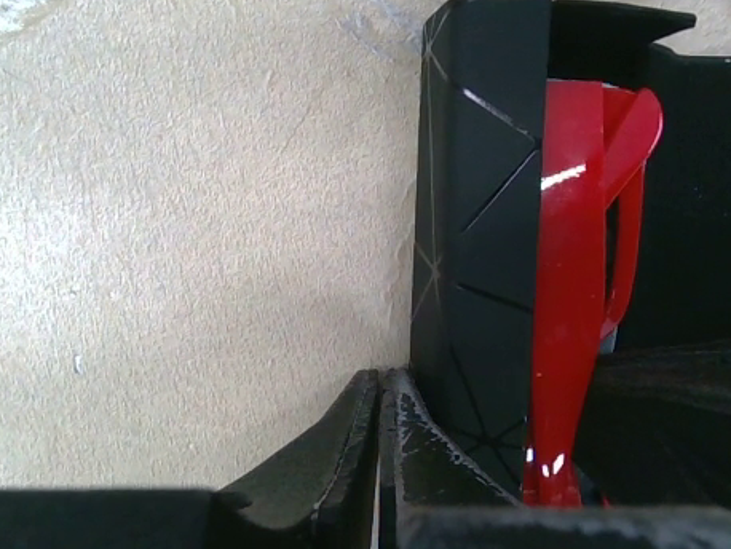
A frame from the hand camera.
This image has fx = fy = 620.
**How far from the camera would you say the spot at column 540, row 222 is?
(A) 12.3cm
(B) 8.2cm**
(A)

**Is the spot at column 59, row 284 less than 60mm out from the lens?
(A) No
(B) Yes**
(A)

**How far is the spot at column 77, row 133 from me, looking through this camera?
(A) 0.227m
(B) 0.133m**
(B)

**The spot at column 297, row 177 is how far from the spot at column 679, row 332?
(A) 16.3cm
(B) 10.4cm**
(B)

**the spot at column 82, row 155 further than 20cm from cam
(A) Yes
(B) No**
(B)

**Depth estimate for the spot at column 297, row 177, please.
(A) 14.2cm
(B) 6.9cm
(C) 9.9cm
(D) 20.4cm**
(A)

